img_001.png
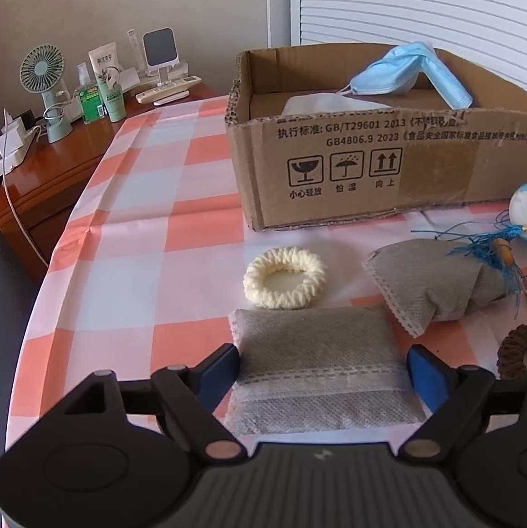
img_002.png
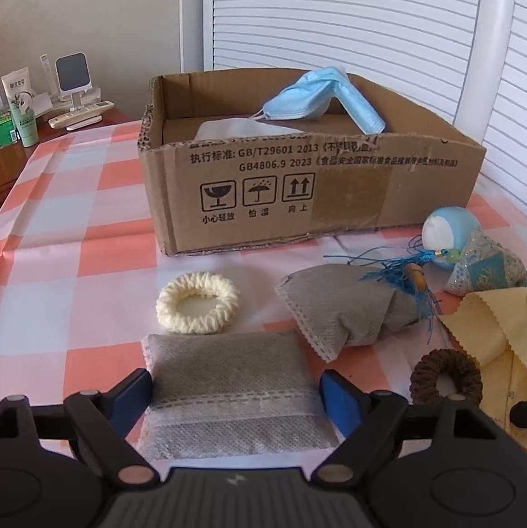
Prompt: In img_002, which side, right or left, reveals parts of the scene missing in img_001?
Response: right

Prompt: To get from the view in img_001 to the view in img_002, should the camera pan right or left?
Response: right

